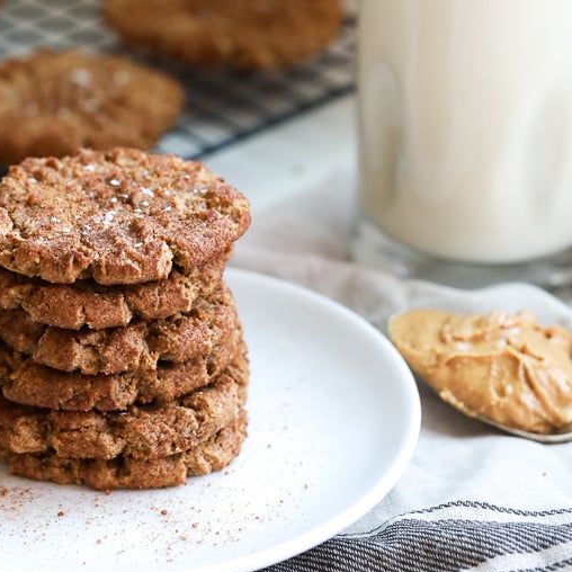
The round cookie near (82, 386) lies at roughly 23 in from the camera.
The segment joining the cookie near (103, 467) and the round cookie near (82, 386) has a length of 1 in.
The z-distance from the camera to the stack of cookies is 23 in.
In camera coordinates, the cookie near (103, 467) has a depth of 24 in.
